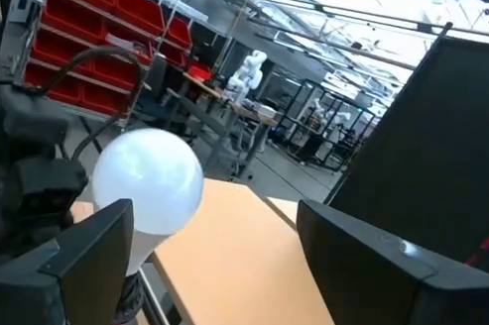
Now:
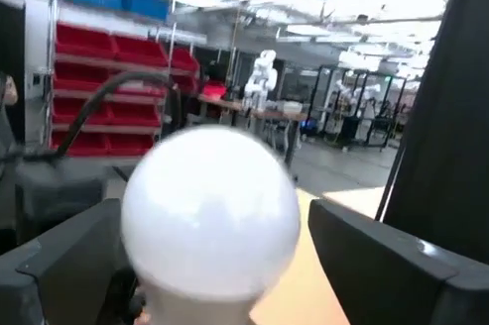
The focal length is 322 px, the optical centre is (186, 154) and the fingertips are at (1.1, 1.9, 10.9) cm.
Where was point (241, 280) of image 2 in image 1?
[162, 226]
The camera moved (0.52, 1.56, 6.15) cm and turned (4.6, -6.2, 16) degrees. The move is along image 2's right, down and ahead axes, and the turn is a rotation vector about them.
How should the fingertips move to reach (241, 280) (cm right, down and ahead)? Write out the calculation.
Match in image 1: (162, 226)
Lens distortion: too large to triangulate
Depth by eye ≈ 9.1 cm
Right of the camera = (x − centre x) × depth ÷ focal length = (241 − 186) × 9.1 ÷ 322 = 1.6 cm
Down from the camera = (y − centre y) × depth ÷ focal length = (280 − 154) × 9.1 ÷ 322 = 3.6 cm
From the fingertips = (right, down, depth) − fingertips = (1.6, 3.6, 9.1) − (1.1, 1.9, 10.9) = (0.5, 1.7, -1.8) cm
Between the fingers? yes
